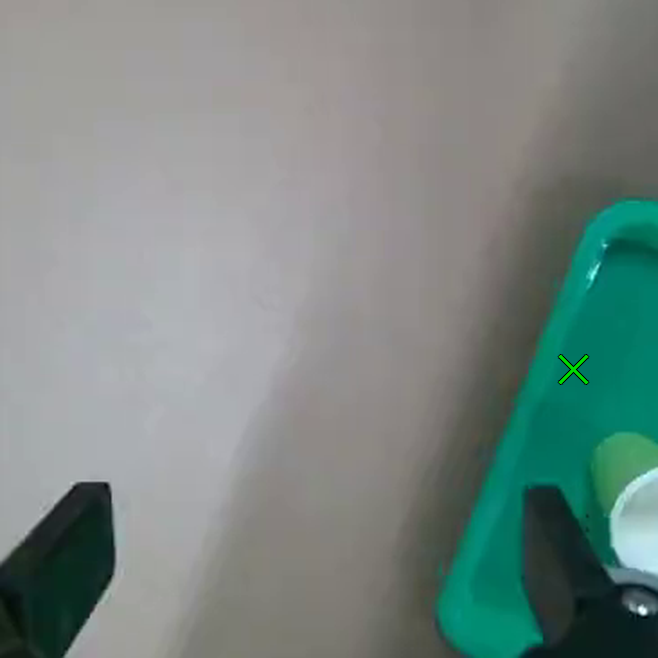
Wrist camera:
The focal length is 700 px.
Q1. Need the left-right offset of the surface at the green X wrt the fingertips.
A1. 15.1 centimetres right.

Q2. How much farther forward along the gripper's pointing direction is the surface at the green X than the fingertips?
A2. 32.5 centimetres.

